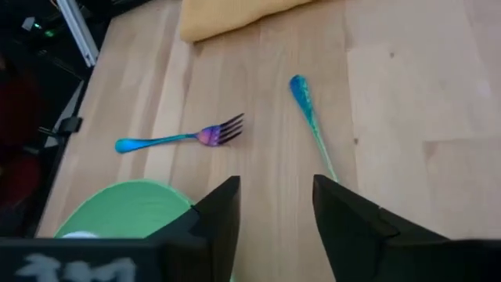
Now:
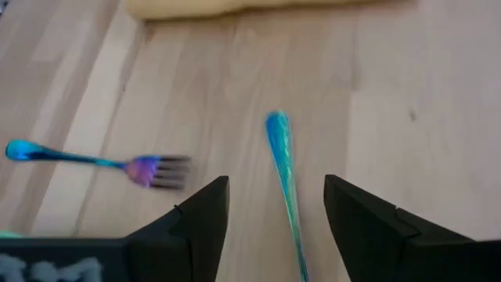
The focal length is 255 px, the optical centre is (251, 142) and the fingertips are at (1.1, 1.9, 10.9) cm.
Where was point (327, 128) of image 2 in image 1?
[334, 78]
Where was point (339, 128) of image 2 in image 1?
[342, 76]
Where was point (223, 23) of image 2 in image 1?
[249, 30]
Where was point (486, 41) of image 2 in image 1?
out of view
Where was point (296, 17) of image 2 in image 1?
[300, 13]
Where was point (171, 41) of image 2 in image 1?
[215, 50]
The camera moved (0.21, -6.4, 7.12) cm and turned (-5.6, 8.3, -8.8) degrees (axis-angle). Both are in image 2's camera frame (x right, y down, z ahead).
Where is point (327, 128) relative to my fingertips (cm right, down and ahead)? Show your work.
In image 1: (334, 78)
Lens distortion: small
Corrected for the turn = (334, 78) rotated by (5.6, -8.3, 8.8) degrees = (307, 65)
Shift in y = 65 - 128 = -63 px
Pixels from centre = 65 - 142 = -77 px
Depth = (focal length * move down - pixels from centre * move ahead) / shift = (255 * (-6.4) - (-77) * 7.12) / (-63) = (-1632 - (-548.24)) / (-63) = -1083.76 / (-63) = 17.2 cm
Right of the camera = (x - centre x) * depth / focal length = (327 - 251) * 17.2 / 255 = 5.1 cm
Down from the camera = (y - centre y) * depth / focal length = (128 - 142) * 17.2 / 255 = -0.9 cm
Offset = (right, down, depth) - fingertips = (5.1, -0.9, 17.2) - (1.1, 1.9, 10.9) = (4.0, -2.8, 6.3) cm
Between the fingers? no
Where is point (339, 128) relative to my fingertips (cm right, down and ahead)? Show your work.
In image 1: (342, 76)
Lens distortion: small
Corrected for the turn = (342, 76) rotated by (5.6, -8.3, 8.8) degrees = (315, 64)
Shift in y = 64 - 128 = -64 px
Pixels from centre = 64 - 142 = -78 px
Depth = (focal length * move down - pixels from centre * move ahead) / shift = (255 * (-6.4) - (-78) * 7.12) / (-64) = (-1632 - (-555.36)) / (-64) = -1076.64 / (-64) = 16.8 cm
Right of the camera = (x - centre x) * depth / focal length = (339 - 251) * 16.8 / 255 = 5.8 cm
Down from the camera = (y - centre y) * depth / focal length = (128 - 142) * 16.8 / 255 = -0.9 cm
Offset = (right, down, depth) - fingertips = (5.8, -0.9, 16.8) - (1.1, 1.9, 10.9) = (4.7, -2.8, 5.9) cm
Between the fingers? no
